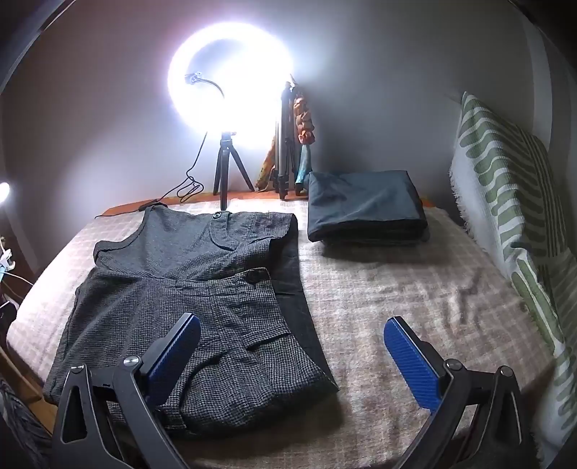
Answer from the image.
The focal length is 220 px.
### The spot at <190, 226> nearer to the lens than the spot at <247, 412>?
No

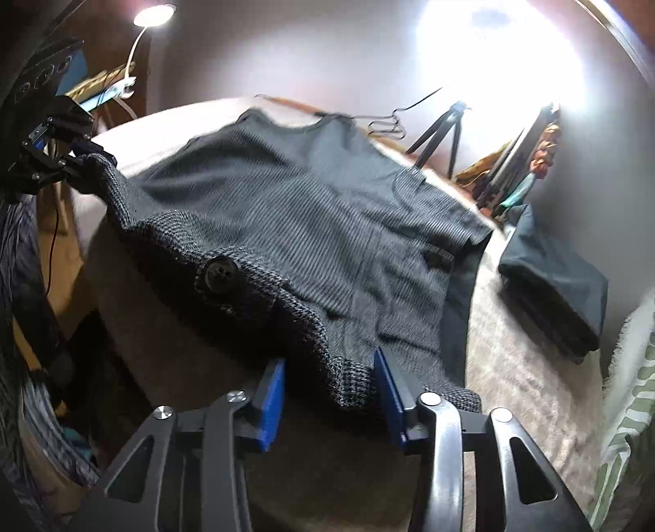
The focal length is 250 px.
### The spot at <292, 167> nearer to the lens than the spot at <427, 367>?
No

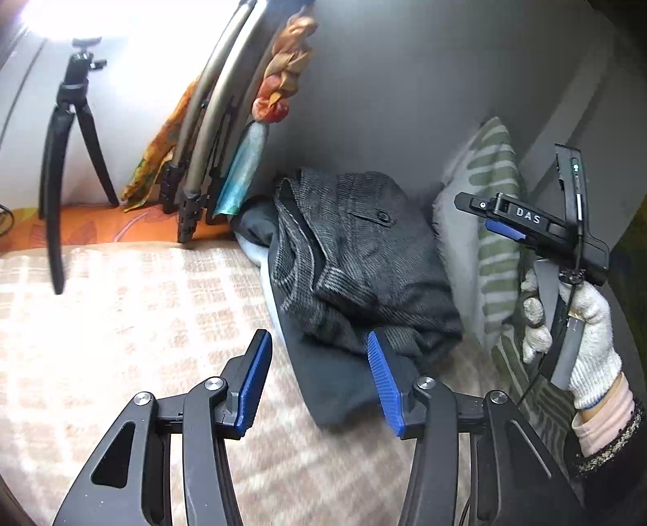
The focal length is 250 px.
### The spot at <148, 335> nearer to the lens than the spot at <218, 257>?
Yes

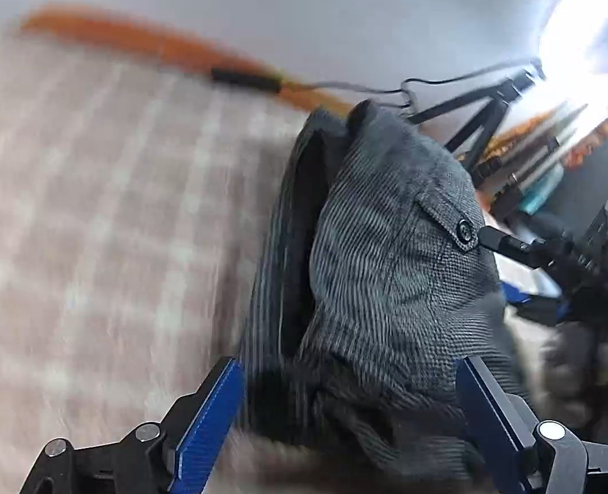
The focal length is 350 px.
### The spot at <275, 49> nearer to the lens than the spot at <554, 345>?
No

